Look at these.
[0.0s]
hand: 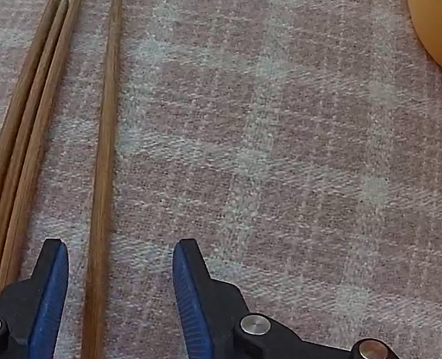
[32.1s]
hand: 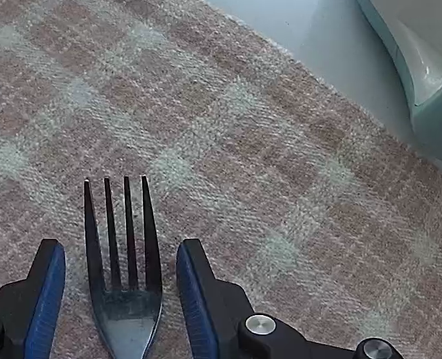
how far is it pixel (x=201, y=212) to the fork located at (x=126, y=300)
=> About 3.9 cm.
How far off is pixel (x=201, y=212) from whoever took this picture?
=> About 13.8 cm.
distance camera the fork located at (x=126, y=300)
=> About 12.3 cm.
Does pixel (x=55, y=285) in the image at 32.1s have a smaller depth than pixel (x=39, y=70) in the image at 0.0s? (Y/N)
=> Y.
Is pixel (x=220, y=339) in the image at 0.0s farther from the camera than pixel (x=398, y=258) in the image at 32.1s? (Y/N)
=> N.
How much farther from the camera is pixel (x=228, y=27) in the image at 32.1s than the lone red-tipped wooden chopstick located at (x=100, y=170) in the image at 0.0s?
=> 2.8 cm.
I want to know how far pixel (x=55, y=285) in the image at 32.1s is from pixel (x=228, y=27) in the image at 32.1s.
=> About 12.5 cm.
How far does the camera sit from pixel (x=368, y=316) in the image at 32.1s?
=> About 13.4 cm.
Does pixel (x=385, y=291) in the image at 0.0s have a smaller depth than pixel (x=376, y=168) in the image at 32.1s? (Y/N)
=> Y.
